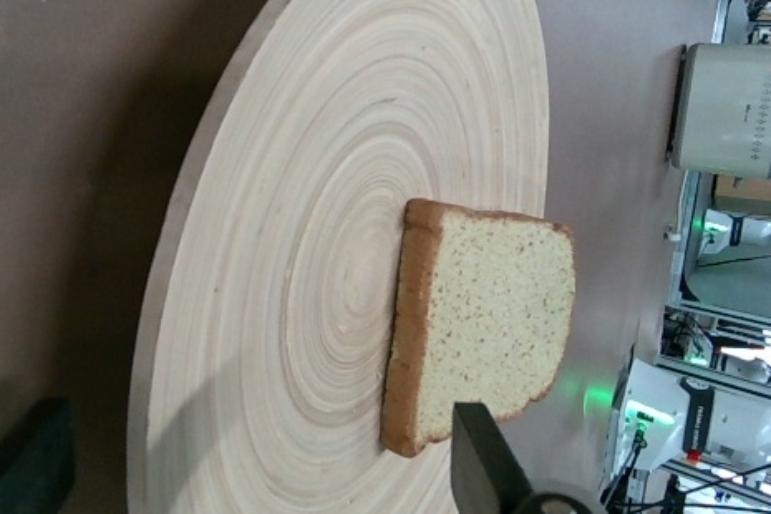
If the items were numbered upward starting from the bottom of the picture, which of the bread seen at column 486, row 284 or the plate there seen at column 383, row 85 gets the larger number?
the plate there

Cropping slivers off the image's upper edge, which object is lost sooner, the bread seen at column 486, row 284 or the plate there seen at column 383, row 85?
the plate there

To keep clear of the plate there seen at column 383, row 85, should the operator jog the gripper to the right or left, as seen in the camera image?
left

Which direction, left or right, in the camera's frame, would you tell someone to slide the plate there seen at column 383, row 85 so it sits level with the gripper side to side?
left

